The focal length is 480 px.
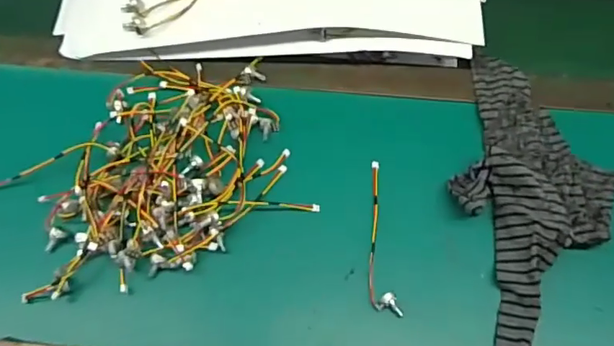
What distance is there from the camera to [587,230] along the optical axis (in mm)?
437

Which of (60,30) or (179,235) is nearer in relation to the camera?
(179,235)

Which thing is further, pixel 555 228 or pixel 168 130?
pixel 168 130

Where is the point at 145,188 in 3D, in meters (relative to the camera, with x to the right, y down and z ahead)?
(-0.157, 0.015, 0.494)

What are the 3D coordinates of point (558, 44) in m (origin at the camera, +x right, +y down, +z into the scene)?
(0.341, -0.175, 0.624)

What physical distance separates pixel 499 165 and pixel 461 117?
0.096 metres

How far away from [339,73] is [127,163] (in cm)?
26.0

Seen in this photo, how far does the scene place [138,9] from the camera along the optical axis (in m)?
0.582

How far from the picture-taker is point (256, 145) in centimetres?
54.2

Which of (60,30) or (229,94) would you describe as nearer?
(229,94)

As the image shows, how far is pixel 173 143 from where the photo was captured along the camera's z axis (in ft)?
1.711

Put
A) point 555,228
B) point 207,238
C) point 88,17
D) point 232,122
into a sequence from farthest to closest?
point 88,17 > point 232,122 > point 207,238 > point 555,228

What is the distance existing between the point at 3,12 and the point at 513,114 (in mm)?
805

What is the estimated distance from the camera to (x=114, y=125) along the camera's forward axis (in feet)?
1.833

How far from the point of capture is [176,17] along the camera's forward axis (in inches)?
22.74

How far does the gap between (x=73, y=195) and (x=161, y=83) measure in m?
0.158

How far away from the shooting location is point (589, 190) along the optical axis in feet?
1.565

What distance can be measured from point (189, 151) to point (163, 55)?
5.71 inches

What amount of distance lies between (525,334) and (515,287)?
0.139ft

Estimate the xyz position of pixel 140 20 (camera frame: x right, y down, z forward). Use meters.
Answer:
(-0.189, -0.176, 0.575)

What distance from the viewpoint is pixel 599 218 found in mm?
463

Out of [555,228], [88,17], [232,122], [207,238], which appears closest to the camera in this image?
[555,228]

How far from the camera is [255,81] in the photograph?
576 millimetres
